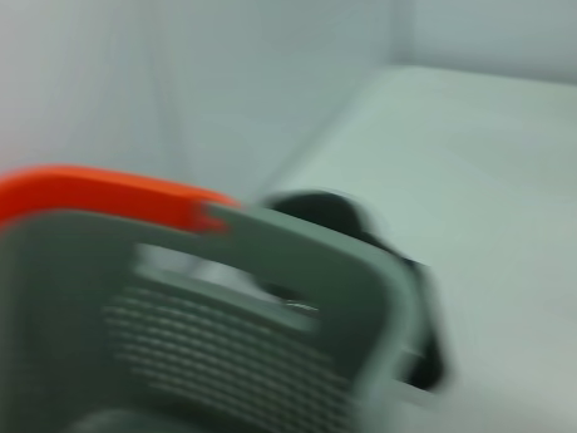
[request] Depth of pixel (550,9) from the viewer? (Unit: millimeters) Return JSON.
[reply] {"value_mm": 767}
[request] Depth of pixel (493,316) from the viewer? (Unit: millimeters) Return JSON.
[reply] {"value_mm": 552}
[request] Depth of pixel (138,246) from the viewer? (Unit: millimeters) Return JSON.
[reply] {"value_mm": 417}
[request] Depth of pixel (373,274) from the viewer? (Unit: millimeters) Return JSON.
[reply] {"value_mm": 325}
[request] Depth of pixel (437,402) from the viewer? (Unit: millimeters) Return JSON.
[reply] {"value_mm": 499}
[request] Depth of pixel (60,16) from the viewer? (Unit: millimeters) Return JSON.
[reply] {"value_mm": 438}
